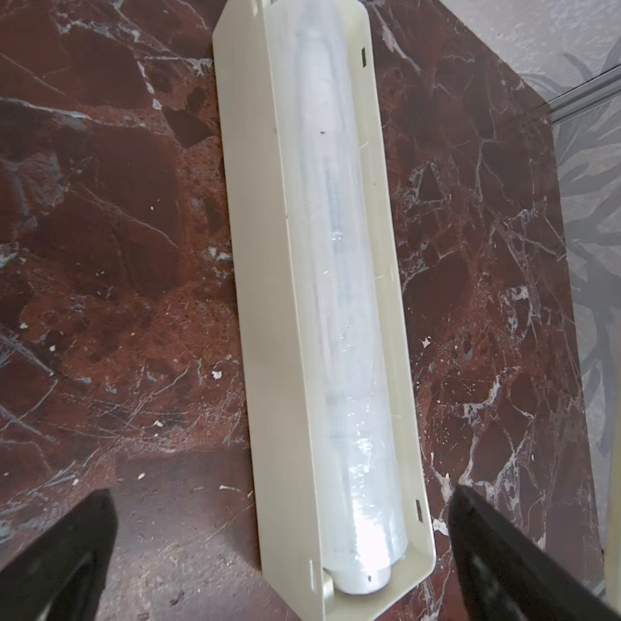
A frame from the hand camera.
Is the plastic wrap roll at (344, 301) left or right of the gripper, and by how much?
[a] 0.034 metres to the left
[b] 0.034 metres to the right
b
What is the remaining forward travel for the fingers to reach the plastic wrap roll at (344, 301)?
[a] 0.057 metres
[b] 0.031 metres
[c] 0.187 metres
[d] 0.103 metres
d
